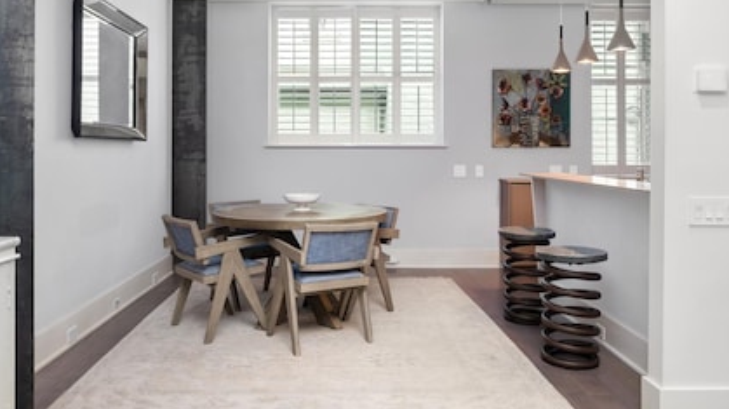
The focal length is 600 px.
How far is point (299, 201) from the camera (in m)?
4.465
